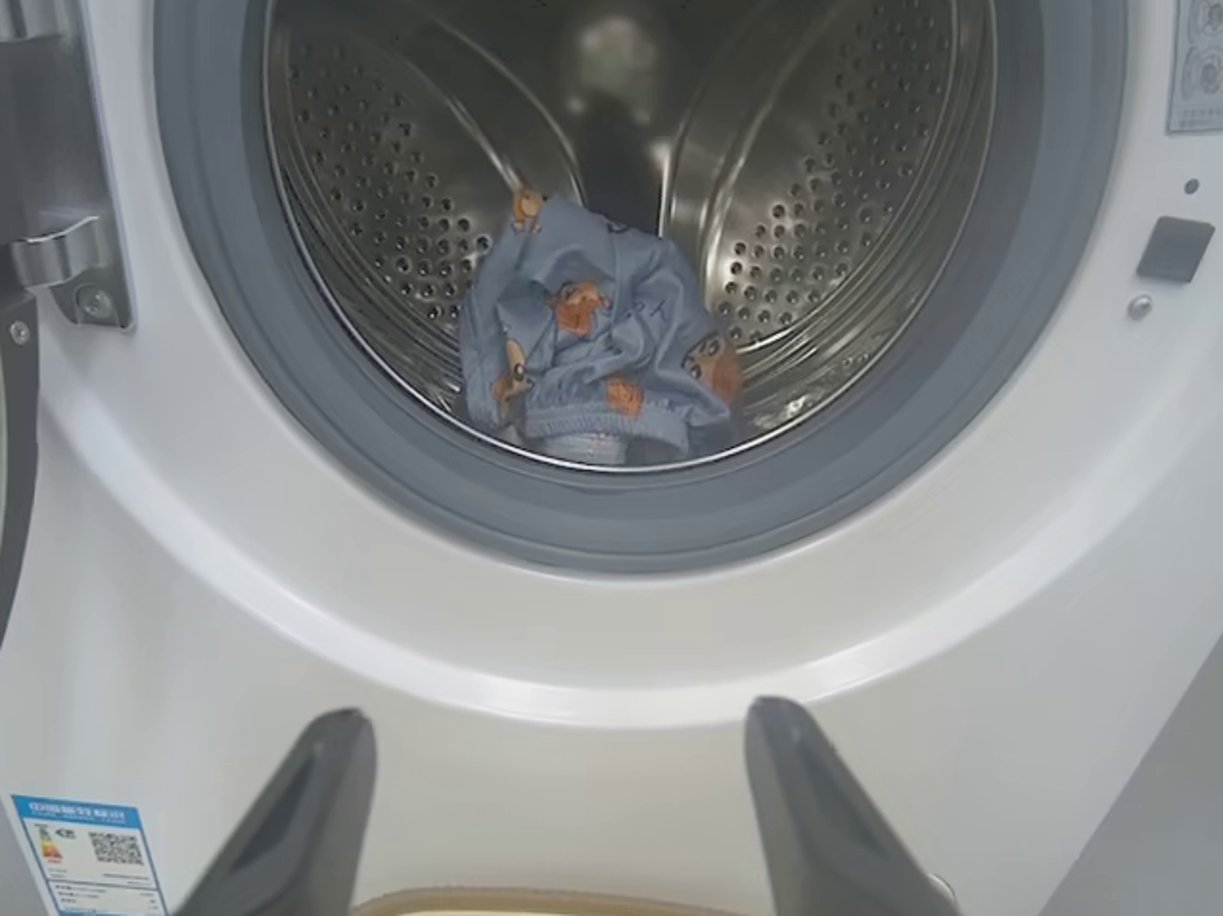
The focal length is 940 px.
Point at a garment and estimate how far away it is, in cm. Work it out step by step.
Location: (591, 345)
Edge pixels: (466, 295), (734, 389)
Size in the image = √((734 - 466)² + (389 - 295)²) = 284 px
Real size ≈ 15.0 cm
Depth = focal length · real size / size in the image = 940 · 15.0 / 284 = 49.6 cm
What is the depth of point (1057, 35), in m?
0.29
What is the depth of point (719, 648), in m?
0.43
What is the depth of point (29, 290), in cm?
32.7
